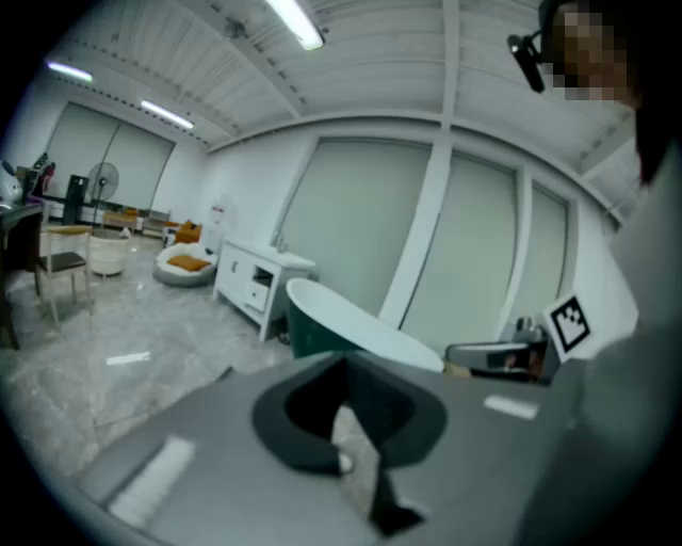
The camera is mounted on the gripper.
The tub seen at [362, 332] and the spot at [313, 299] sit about 1.8 ft from each other.
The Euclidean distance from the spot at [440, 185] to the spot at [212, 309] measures 8.7 ft.
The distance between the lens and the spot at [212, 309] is 4.7 ft.
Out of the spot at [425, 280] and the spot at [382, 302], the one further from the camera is the spot at [382, 302].
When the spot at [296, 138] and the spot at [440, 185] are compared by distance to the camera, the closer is the spot at [440, 185].
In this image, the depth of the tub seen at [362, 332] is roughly 4.6 ft.
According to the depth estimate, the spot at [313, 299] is 4.7 ft from the camera.
